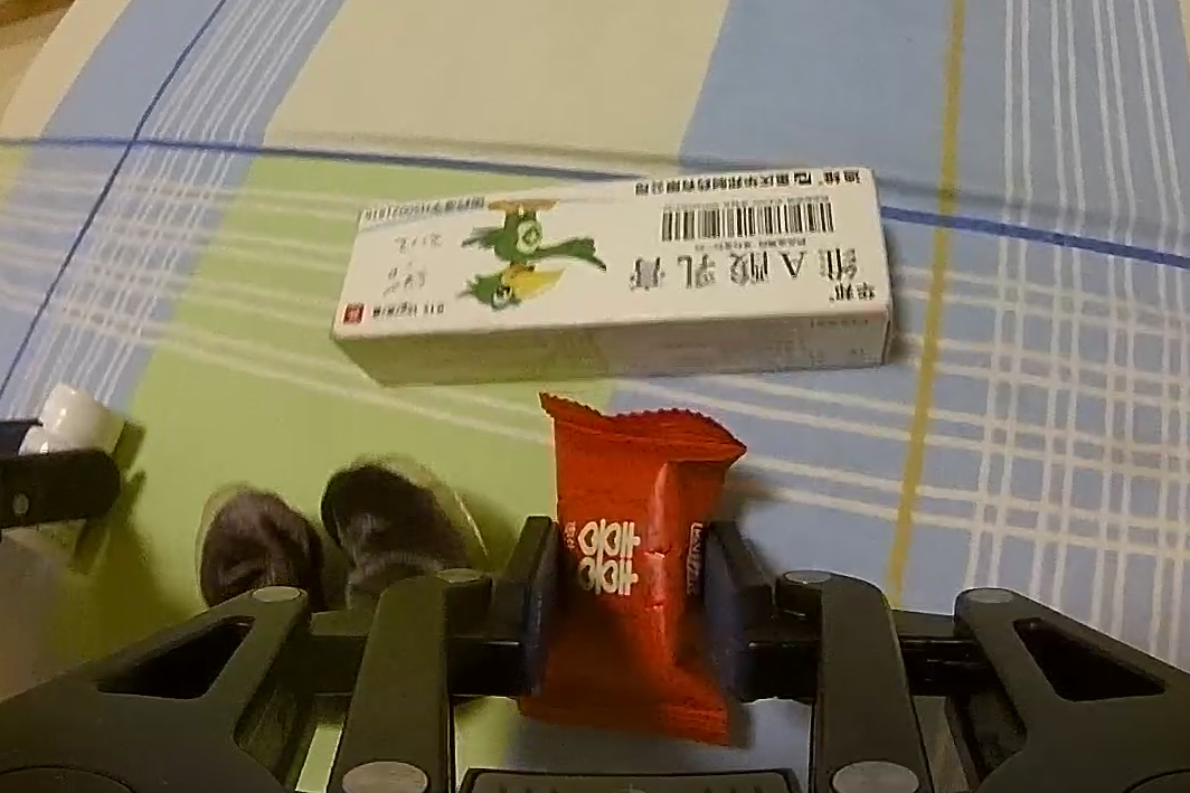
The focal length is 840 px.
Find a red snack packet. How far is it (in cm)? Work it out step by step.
Pixel: (640, 483)
Edges: (623, 728), (645, 411)
Size in pixels = √((645 − 623)² + (728 − 411)²) = 318 px
Real size ≈ 5.4 cm
Distance = focal length × real size ÷ size in pixels = 840 × 5.4 ÷ 318 = 14.3 cm
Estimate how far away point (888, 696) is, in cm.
7.0
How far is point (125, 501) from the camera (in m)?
0.21
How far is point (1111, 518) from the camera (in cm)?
15.7
